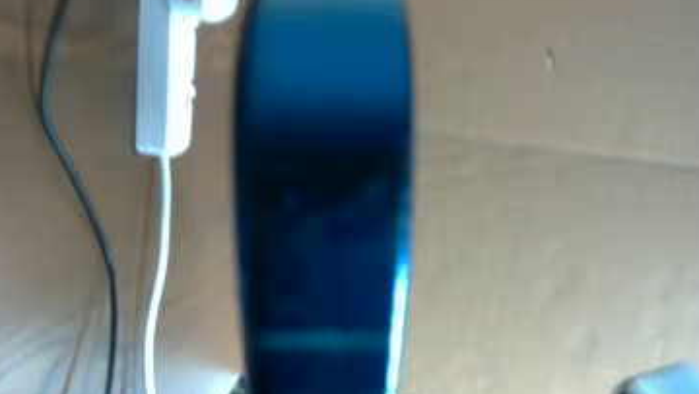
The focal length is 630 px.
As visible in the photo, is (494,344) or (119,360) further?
(494,344)

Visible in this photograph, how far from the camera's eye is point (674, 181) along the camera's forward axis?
85.0cm

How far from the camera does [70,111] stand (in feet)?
1.24

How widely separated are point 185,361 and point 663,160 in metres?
0.66

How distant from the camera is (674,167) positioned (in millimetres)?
847

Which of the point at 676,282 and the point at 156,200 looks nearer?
the point at 156,200

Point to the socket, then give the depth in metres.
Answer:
(164, 37), 0.448 metres

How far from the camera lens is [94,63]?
402 millimetres

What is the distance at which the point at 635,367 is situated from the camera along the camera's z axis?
2.938 feet

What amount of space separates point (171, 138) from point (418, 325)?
0.56 metres

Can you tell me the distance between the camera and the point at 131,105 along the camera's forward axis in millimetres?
457

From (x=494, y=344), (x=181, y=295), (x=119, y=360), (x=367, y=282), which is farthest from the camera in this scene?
(x=494, y=344)

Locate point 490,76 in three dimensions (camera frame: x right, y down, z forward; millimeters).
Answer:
(186, -158, 857)

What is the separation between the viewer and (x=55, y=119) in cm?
36.1

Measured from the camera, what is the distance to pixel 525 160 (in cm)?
87.2

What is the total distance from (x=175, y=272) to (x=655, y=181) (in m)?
0.64

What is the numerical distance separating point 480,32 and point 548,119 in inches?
5.78

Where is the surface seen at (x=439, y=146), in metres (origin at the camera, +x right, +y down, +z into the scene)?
(0.123, -0.068, 0.883)
